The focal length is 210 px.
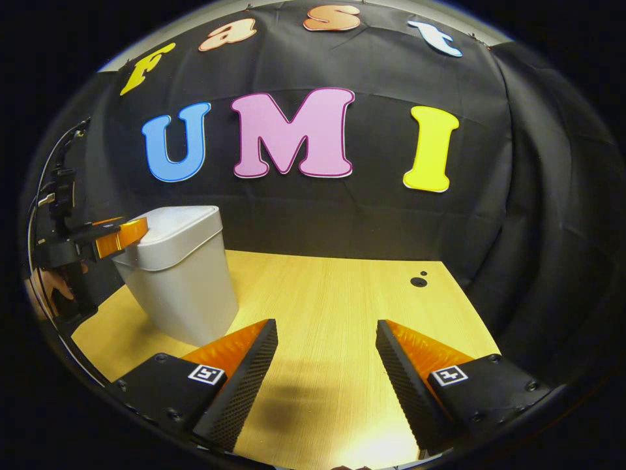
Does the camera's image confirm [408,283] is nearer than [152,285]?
No

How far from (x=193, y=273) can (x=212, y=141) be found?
1.550 feet

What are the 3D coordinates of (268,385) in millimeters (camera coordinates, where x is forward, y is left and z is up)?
(274, 85, -305)

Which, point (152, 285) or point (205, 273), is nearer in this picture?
point (152, 285)

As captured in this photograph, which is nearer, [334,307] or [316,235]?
[334,307]

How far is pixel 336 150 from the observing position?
52.2cm

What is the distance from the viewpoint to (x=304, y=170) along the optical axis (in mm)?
561

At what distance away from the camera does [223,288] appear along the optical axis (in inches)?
15.90

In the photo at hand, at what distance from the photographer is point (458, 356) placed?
7.0 cm

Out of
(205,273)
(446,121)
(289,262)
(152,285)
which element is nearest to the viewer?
(152,285)

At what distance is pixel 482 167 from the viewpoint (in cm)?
48.5

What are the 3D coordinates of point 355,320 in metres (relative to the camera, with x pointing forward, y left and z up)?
(0.444, -0.099, -0.229)

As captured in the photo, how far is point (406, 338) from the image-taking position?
10.5 cm

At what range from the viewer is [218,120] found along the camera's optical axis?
49.6 centimetres

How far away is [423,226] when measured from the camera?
2.018 ft

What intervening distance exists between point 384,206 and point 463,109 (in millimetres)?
488

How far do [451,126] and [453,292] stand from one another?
580 mm

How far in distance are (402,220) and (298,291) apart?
401 millimetres

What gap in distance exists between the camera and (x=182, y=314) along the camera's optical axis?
29.0cm

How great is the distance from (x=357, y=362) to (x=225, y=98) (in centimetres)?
85.1

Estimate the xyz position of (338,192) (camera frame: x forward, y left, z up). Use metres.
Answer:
(0.590, -0.072, 0.141)

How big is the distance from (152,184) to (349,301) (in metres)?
0.83

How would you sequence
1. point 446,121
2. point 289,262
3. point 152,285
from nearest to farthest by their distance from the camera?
point 152,285, point 446,121, point 289,262
